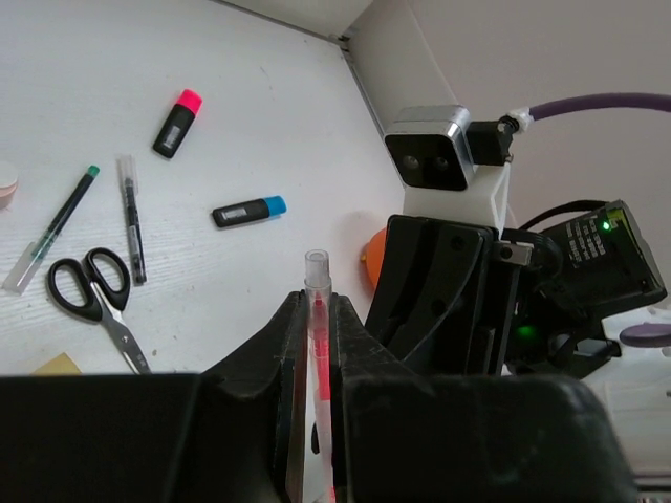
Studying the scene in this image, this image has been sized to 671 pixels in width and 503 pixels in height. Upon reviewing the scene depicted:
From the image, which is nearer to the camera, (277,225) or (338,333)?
(338,333)

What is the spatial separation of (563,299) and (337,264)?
0.375 meters

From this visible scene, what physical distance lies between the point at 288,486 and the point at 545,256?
219 mm

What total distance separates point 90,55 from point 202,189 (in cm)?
18.7

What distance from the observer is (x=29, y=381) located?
0.034 m

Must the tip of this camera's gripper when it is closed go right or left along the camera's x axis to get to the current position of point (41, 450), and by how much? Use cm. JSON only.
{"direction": "left", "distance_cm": 1.7}

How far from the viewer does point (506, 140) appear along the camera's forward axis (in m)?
0.202

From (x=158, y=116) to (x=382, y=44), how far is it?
0.581m

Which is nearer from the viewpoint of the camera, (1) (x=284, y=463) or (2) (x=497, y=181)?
(1) (x=284, y=463)

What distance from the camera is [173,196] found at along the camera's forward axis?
0.455 meters

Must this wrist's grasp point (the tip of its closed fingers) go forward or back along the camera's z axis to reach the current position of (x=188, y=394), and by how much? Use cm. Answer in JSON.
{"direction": "back", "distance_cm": 11.5}

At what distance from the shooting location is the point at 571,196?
2.310 ft

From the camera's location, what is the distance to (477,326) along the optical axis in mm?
208

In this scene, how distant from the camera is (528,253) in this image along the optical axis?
0.650 feet

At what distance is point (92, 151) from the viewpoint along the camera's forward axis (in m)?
0.410

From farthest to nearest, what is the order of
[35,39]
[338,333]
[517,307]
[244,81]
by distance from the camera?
[244,81] → [35,39] → [517,307] → [338,333]

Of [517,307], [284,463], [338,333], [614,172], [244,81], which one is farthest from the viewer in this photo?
[614,172]

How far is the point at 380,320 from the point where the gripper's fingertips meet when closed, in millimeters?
64

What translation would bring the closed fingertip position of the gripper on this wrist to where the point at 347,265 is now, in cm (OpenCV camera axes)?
(1.9, -0.4, 46.5)

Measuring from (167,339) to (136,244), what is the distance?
9.7 cm

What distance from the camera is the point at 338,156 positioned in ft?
2.311

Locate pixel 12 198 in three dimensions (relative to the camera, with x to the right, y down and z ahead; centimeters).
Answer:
(-27.6, -5.0, 34.3)

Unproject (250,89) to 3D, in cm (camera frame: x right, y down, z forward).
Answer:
(-13.3, -25.2, 61.4)

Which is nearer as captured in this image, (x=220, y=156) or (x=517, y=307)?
(x=517, y=307)

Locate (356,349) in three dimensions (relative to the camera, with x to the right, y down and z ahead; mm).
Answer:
(4, 21, 92)

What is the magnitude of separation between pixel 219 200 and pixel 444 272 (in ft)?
1.192

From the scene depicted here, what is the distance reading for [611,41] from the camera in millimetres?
630
